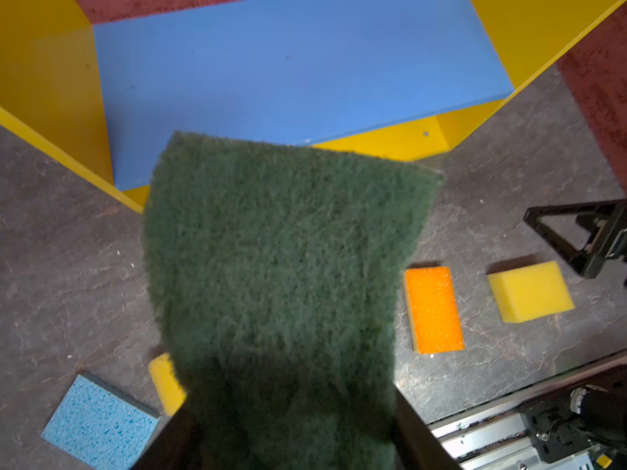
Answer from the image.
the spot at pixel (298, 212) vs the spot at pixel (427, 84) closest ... the spot at pixel (298, 212)
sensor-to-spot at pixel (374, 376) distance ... 3 inches
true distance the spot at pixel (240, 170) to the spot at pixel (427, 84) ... 14 inches
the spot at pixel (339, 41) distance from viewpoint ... 13 inches
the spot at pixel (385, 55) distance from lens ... 13 inches
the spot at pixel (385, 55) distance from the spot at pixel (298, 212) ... 14 inches
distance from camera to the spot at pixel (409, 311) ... 16 inches
